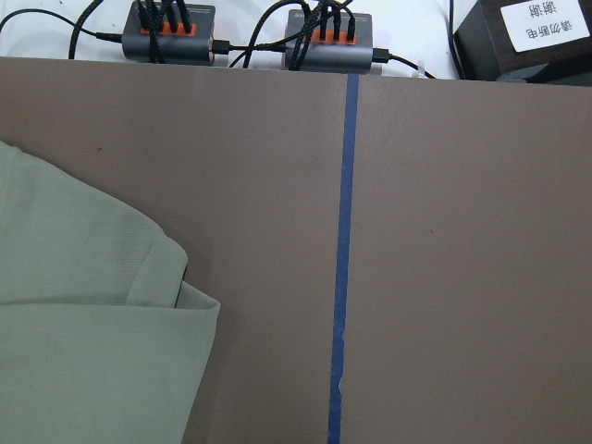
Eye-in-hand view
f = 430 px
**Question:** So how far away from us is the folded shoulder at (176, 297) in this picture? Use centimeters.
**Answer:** 34.6 centimeters

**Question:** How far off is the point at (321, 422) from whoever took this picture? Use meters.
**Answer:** 0.347 meters

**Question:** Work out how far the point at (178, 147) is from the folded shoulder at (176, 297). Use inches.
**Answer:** 5.0 inches

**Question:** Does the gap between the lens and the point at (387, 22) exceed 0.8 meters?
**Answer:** no

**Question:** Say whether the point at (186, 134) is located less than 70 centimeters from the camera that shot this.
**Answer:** yes

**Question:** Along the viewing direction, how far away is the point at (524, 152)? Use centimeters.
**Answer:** 37.3 centimeters

